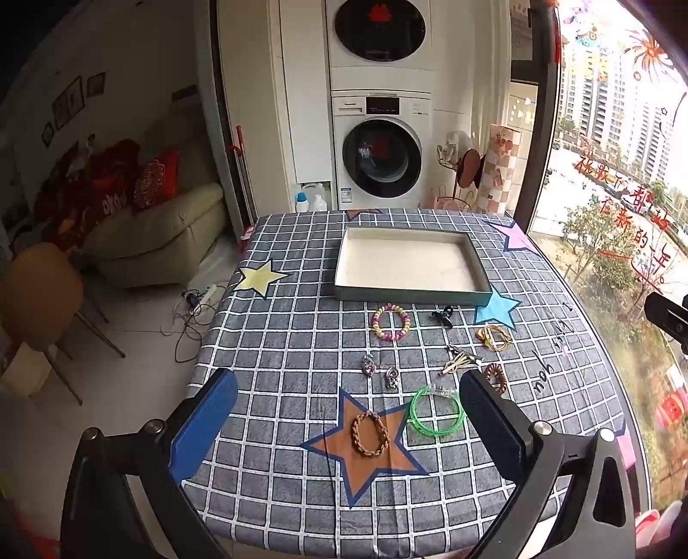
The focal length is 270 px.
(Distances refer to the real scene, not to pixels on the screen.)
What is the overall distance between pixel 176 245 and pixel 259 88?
2.801ft

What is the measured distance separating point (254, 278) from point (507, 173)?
1243mm

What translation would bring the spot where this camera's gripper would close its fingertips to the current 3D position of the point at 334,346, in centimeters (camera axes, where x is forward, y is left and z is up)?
(27.6, 1.9, -4.7)

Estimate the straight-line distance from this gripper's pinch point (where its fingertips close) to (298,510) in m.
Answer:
0.251

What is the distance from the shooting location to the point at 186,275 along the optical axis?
47.31 inches

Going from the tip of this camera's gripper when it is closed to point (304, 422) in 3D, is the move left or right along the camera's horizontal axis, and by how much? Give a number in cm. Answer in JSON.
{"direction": "left", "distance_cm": 5.5}

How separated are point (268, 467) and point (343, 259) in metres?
0.417

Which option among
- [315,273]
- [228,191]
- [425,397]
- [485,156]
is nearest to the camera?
[425,397]

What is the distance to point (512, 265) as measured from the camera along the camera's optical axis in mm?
532

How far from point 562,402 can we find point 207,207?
152.8cm

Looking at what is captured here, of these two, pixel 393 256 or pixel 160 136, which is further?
pixel 160 136

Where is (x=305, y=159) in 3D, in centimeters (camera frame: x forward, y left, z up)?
(150.6, 26.2, 84.7)

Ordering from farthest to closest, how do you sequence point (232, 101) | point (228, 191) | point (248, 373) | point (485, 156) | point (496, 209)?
point (228, 191) → point (496, 209) → point (485, 156) → point (232, 101) → point (248, 373)

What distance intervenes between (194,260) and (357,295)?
1.078 meters

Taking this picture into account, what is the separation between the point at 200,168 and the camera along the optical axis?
1.299 m

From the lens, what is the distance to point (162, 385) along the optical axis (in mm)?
925

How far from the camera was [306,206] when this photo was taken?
1.577 m

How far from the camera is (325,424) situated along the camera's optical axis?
317 millimetres

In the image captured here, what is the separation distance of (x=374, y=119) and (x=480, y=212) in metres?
0.780

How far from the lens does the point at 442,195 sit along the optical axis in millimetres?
1607

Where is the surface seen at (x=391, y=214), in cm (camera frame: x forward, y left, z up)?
(70.1, -12.4, 21.7)

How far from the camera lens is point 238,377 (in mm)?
369

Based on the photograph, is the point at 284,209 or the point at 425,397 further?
the point at 284,209

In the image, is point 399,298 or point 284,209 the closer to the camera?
point 399,298

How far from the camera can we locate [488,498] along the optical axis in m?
0.221

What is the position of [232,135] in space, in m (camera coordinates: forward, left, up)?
(1.085, 0.581, 0.805)

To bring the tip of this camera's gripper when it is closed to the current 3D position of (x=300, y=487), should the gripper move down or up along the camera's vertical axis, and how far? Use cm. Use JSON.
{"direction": "down", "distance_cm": 20.0}
